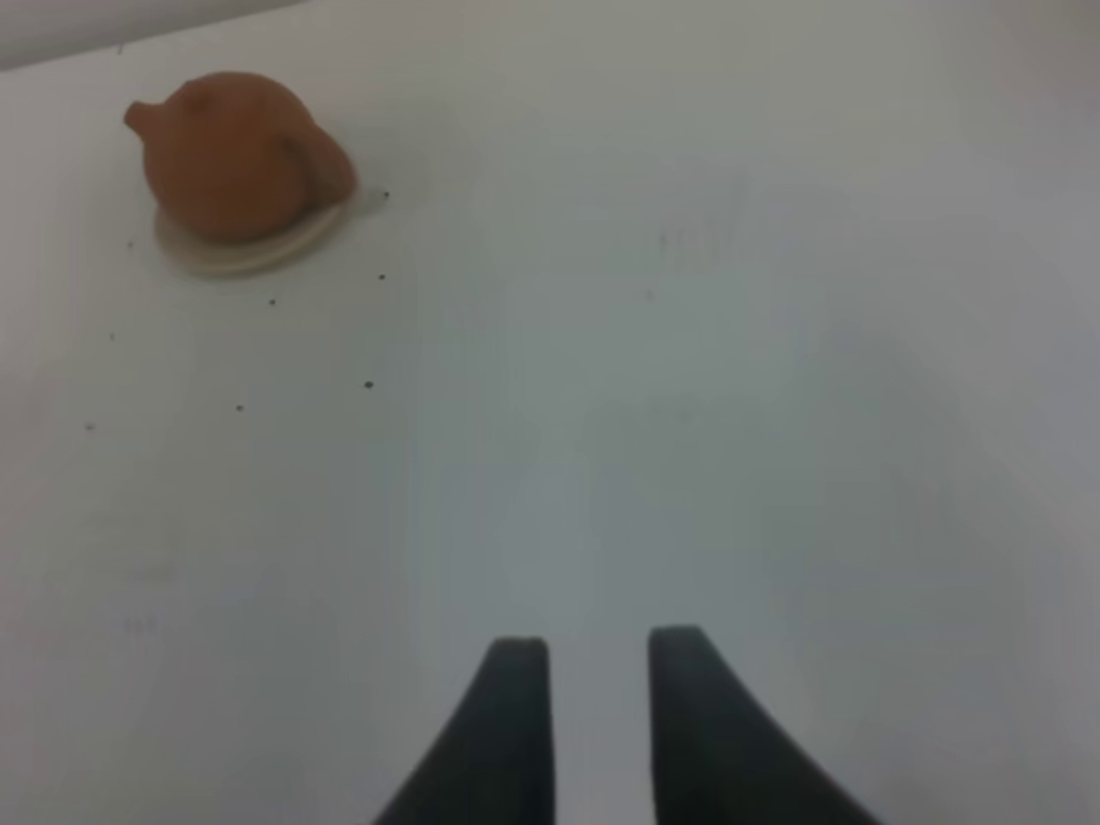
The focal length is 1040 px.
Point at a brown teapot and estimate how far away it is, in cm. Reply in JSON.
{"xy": [238, 155], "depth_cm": 50.4}
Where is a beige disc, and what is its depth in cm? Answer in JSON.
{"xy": [212, 258], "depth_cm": 54.7}
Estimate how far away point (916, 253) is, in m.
0.463
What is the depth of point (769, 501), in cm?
40.2
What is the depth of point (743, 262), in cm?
48.0
